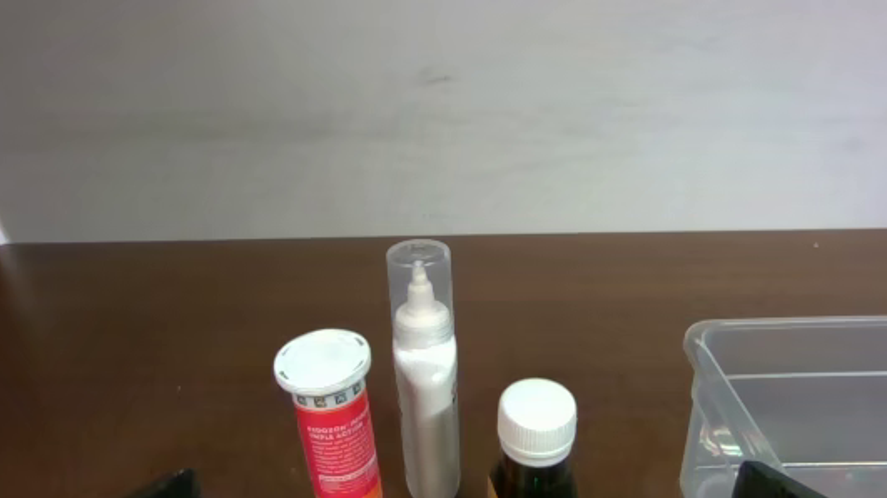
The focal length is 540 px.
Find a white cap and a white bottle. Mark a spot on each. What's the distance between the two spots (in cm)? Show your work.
White cap: at (535, 411), depth ≈ 20.0 cm
White bottle: at (425, 340), depth ≈ 25.4 cm
Gap across the image ≈ 5.1 cm
Depth gap = 25.4 - 20.0 = 5.4 cm
Straight-line distance = √(gap across the image² + depth gap²) = √(5.1² + 5.4²) = 7.4 cm
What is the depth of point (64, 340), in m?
0.46
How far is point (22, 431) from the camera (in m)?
0.36
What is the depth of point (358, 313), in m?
0.48
